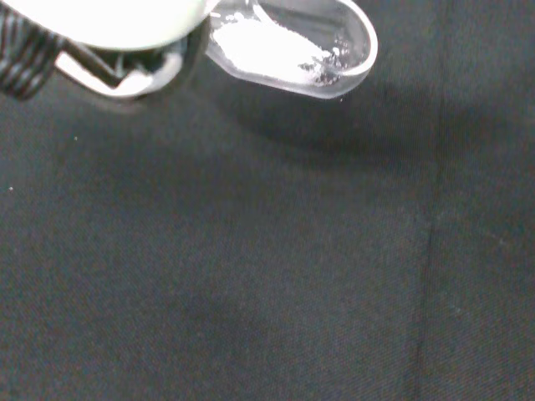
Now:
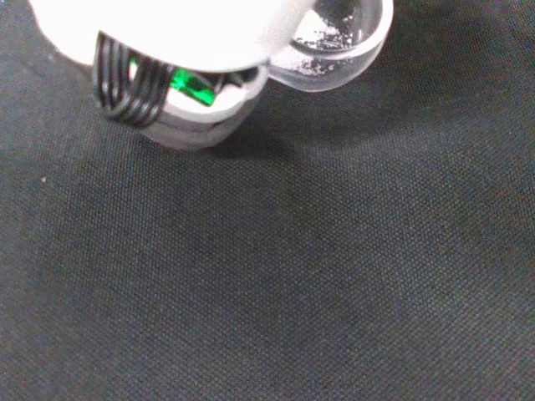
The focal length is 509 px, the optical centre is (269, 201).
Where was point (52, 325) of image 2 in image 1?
[59, 236]
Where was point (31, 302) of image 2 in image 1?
[49, 218]
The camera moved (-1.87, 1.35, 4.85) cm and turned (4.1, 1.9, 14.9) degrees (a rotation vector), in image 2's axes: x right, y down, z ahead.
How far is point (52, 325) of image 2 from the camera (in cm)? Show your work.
Same point in image 1: (59, 236)
Lens distortion: small
Corrected for the turn = (59, 236) rotated by (-4.1, -1.9, -14.9) degrees = (58, 330)
Shift in x = 58 - 52 = 6 px, too small to triangulate
Depth ≈ 10.1 cm
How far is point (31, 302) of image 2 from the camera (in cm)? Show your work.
Same point in image 1: (49, 218)
Lens distortion: small
Corrected for the turn = (49, 218) rotated by (-4.1, -1.9, -14.9) degrees = (44, 314)
Shift in x = 44 - 31 = 13 px
Pixels from centre = 44 - 269 = -225 px
Depth = (focal length * move right - pixels from centre * move ahead) / shift = (509 * (-1.87) - (-225) * 4.85) / 13 = (-951.83 - (-1091.25)) / 13 = 139.42 / 13 = 10.7 cm
